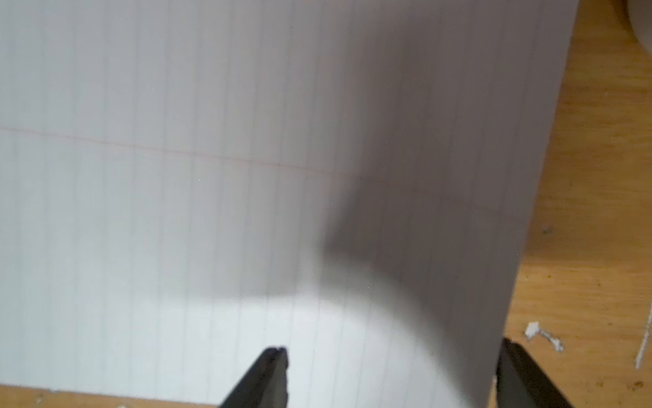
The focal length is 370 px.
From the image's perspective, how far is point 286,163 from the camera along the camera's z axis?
0.359ft

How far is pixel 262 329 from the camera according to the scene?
12.7 centimetres

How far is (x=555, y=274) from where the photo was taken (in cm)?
11.6

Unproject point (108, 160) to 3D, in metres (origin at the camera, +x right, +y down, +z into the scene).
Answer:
(-0.060, -0.012, 0.113)

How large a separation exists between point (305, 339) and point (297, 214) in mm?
40

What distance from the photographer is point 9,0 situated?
103 millimetres

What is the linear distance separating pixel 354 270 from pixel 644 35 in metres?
0.10

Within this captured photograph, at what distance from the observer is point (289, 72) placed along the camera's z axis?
4.01 inches

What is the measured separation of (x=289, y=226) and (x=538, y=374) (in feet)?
0.24

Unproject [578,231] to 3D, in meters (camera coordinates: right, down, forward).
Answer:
(0.081, 0.008, 0.111)

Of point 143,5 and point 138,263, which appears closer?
point 143,5

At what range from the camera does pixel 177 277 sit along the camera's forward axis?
12.4cm

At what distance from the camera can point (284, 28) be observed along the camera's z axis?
0.10 meters

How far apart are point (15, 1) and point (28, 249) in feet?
0.21

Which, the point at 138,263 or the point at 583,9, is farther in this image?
the point at 138,263

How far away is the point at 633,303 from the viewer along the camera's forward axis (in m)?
0.12

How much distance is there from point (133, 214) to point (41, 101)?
3.6 centimetres

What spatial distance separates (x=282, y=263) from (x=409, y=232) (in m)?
0.04

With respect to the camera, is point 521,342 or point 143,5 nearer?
point 143,5

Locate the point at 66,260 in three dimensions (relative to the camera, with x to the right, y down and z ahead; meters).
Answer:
(-0.075, 0.014, 0.124)

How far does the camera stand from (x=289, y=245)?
0.12 m
